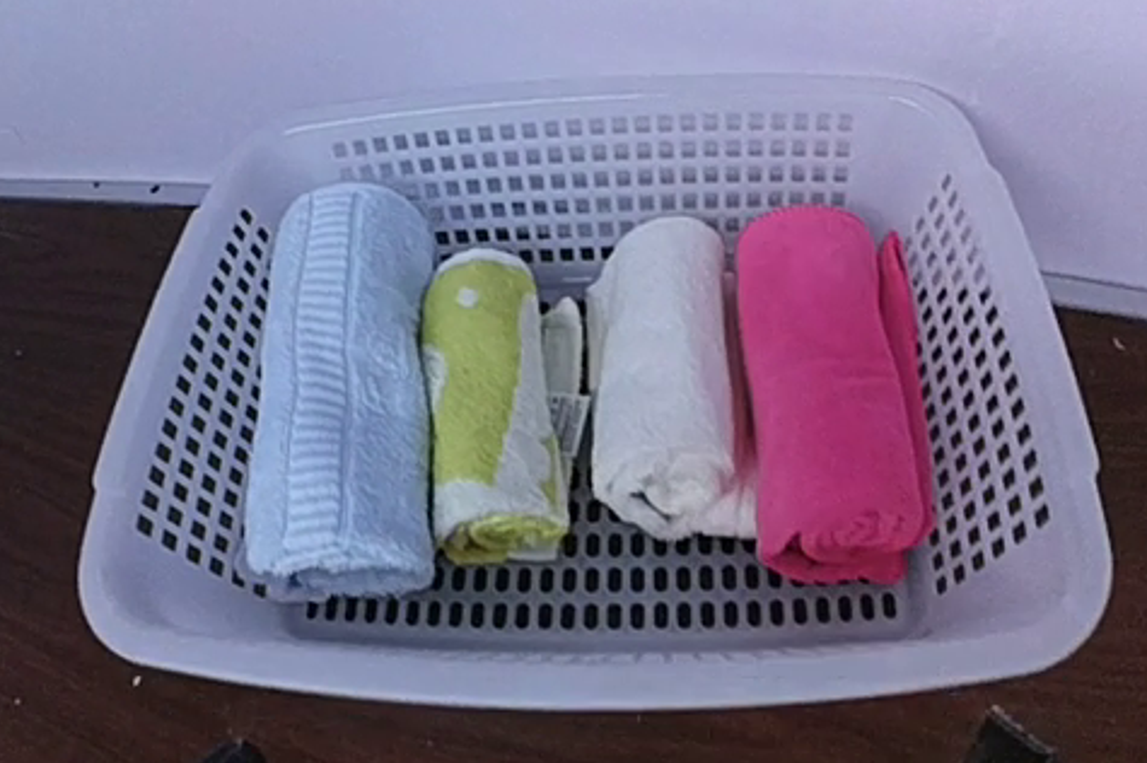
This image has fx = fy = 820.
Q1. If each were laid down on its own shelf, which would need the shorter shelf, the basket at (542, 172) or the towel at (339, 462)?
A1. The towel

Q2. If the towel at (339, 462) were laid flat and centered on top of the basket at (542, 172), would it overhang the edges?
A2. No

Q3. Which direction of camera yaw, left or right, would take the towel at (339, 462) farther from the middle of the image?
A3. Right

